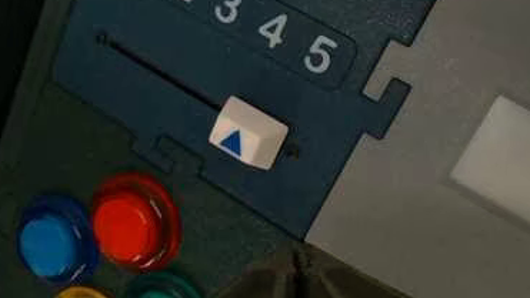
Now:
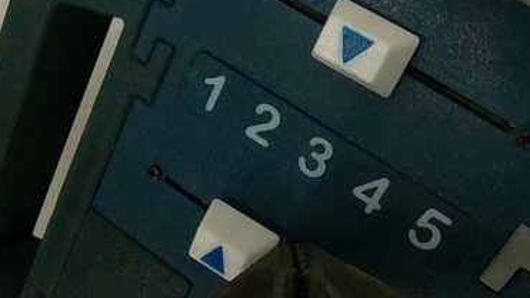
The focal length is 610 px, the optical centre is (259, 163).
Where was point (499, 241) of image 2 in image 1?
[374, 57]
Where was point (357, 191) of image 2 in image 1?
[263, 29]
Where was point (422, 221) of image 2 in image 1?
[314, 48]
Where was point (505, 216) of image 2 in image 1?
[377, 33]
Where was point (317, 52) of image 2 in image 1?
out of view
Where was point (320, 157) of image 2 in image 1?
[232, 4]
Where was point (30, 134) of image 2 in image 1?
out of view
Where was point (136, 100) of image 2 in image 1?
out of view
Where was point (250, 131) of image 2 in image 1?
out of view
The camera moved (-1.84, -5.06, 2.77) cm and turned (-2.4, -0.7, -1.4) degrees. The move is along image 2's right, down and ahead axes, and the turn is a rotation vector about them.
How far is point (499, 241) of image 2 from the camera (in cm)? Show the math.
In image 1: (374, 57)
Lens distortion: small
With the camera's turn undone = (374, 57) rotated by (2.4, 0.7, 1.4) degrees = (386, 33)
Disparity in y = 33 - 241 = -208 px
Pixels from centre = 33 - 163 = -130 px
Depth = (focal length * move down - pixels from centre * move ahead) / disparity = (610 * (-5.06) - (-130) * 2.77) / (-208) = (-3086.6 - (-360.1)) / (-208) = -2726.5 / (-208) = 13.1 cm
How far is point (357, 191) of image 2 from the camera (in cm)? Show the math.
In image 1: (263, 29)
Lens distortion: small
With the camera's turn undone = (263, 29) rotated by (2.4, 0.7, 1.4) degrees = (274, 2)
Disparity in y = 2 - 191 = -189 px
Pixels from centre = 2 - 163 = -161 px
Depth = (focal length * move down - pixels from centre * move ahead) / disparity = (610 * (-5.06) - (-161) * 2.77) / (-189) = (-3086.6 - (-445.97)) / (-189) = -2640.63 / (-189) = 14.0 cm
